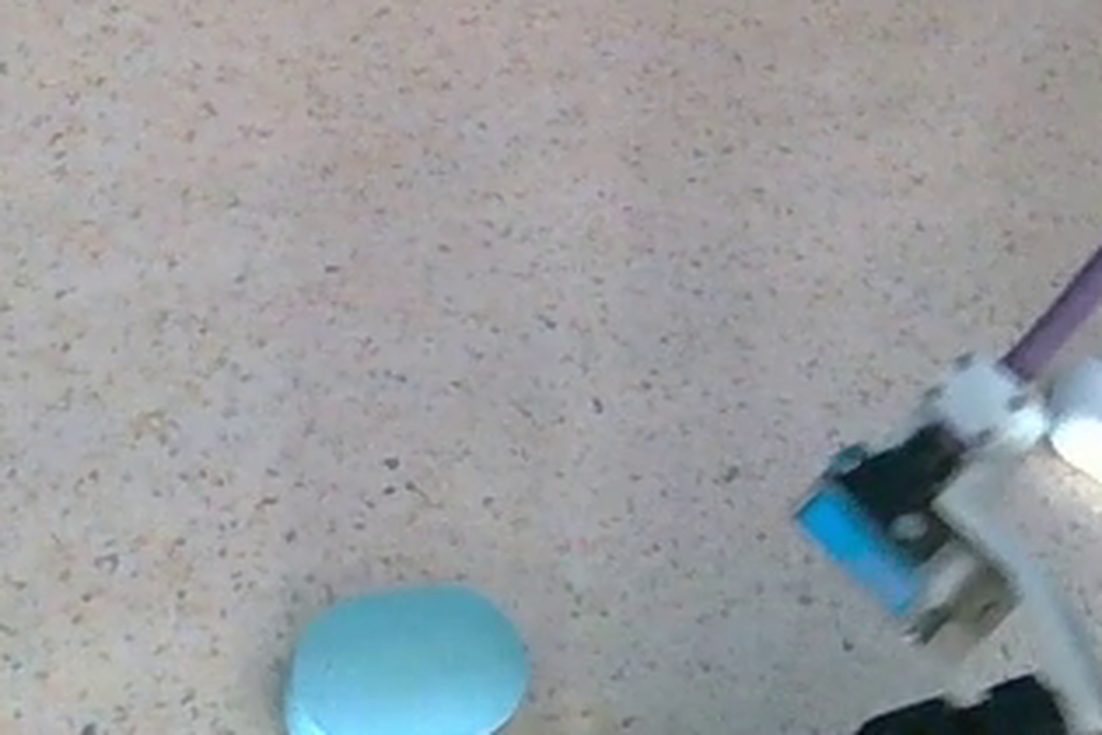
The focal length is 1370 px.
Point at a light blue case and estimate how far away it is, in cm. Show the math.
Position in the image: (407, 673)
Edges: (285, 706), (523, 647)
Size in the image = sqrt((523 - 285)^2 + (706 - 647)^2) = 245 px
Actual size ≈ 6.0 cm
Distance = focal length * actual size / size in the image = 1370 * 6.0 / 245 = 33.6 cm
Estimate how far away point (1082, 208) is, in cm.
56.7
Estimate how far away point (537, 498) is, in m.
0.40
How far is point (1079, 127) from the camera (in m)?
0.60
